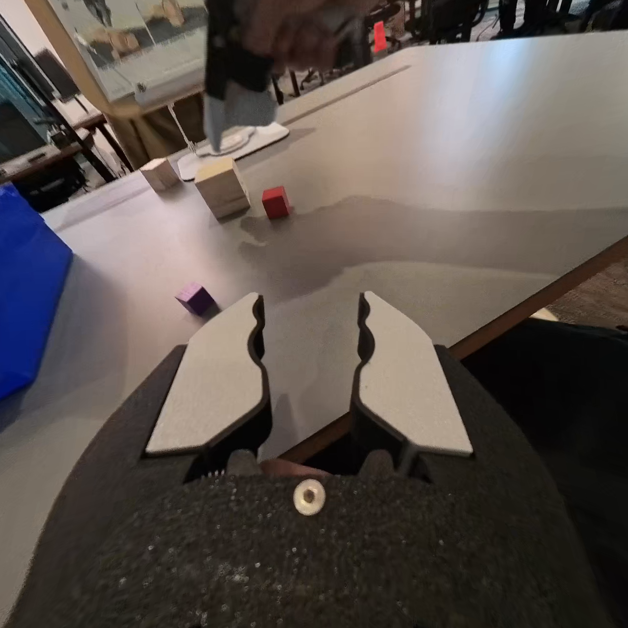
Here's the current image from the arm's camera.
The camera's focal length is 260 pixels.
Q1. How far away does point (162, 161) sit from the point where this was shot?
A1. 0.476 meters.

Q2. Which is closer to the camera if you compare point (410, 58) and point (618, 90)?
A2. Point (618, 90).

Q3. Work out which of point (533, 249) and point (329, 104) is closer to the camera.
A3. Point (533, 249).

